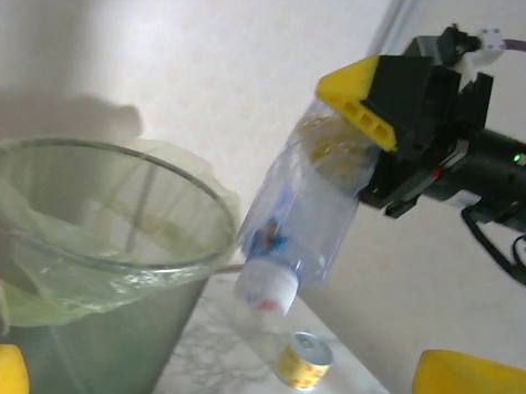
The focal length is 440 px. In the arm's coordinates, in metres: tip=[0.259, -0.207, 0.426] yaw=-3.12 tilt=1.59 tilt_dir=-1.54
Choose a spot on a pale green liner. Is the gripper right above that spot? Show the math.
Pale green liner: at (40, 291)
Where the gripper would land: below the image
Error right in the image ≈ -0.094 m
Error up in the image ≈ 0.211 m
Image right, in the arm's axes = (cos(yaw), sin(yaw)) = (cos(-3.12), sin(-3.12)) = (-1.000, -0.022)
Image up, in the arm's axes = (-sin(yaw), cos(yaw)) = (0.022, -1.000)
Move = error right × image right + error up × image up = -0.094 × (-1.000, -0.022) + 0.211 × (0.022, -1.000) = (0.099, -0.209) m
Goal = tip + move = (0.259, -0.207) + (0.099, -0.209) = (0.358, -0.416) m
Length of the move = √(0.099² + (-0.209)²) = 0.231 m
Lined up (within 0.02 m)? 0.231 ≥ 0.02, so no
